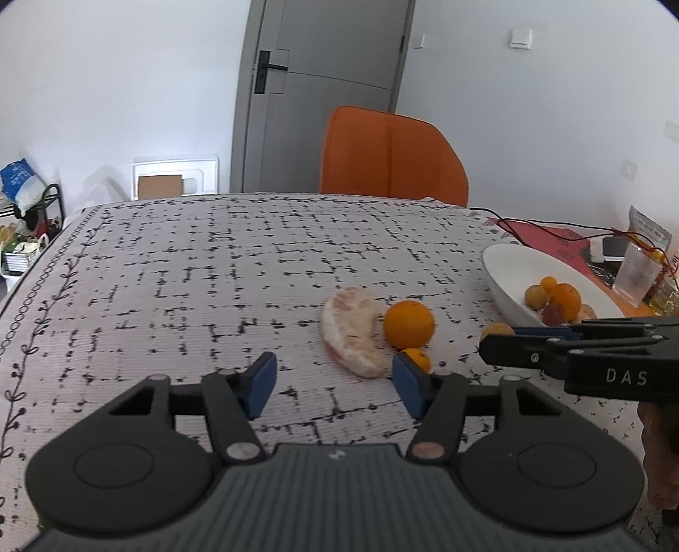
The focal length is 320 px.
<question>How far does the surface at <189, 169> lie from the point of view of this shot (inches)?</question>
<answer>Approx. 55.9 in</answer>
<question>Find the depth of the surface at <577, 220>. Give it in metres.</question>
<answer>Approx. 0.752 m</answer>
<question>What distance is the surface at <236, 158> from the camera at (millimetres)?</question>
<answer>Approx. 1491 mm</answer>
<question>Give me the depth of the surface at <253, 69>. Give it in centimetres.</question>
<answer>Approx. 125.7 cm</answer>
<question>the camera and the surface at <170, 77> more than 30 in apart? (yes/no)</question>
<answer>Yes</answer>
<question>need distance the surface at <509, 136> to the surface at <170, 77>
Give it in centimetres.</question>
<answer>Approx. 153.2 cm</answer>
